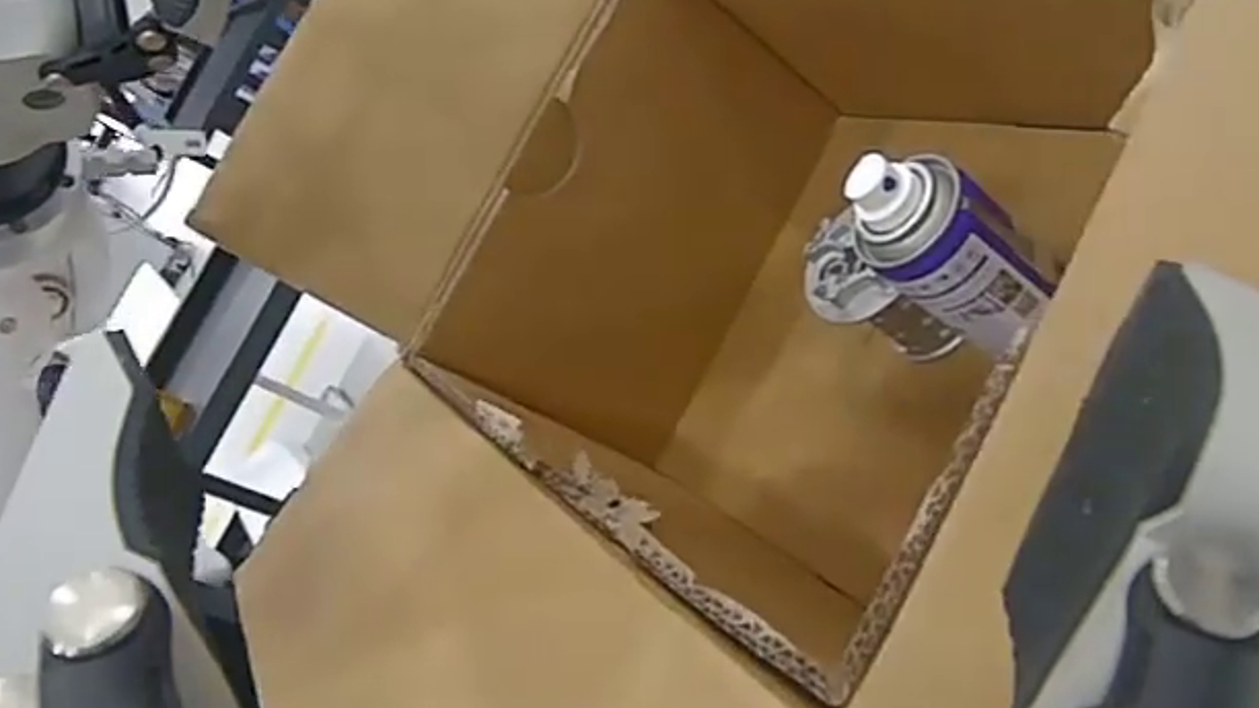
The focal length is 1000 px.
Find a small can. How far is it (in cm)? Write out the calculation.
Pixel: (941, 245)
Edges: (897, 292), (990, 199)
Size in pixels = √((990 - 897)² + (292 - 199)²) = 132 px
Actual size ≈ 4.4 cm
Depth = focal length · actual size / size in pixels = 1000 · 4.4 / 132 = 33.3 cm
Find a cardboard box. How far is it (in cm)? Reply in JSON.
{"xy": [566, 616], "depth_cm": 26.8}
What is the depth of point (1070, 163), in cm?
41.5
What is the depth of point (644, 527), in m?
0.30
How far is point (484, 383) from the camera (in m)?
0.47
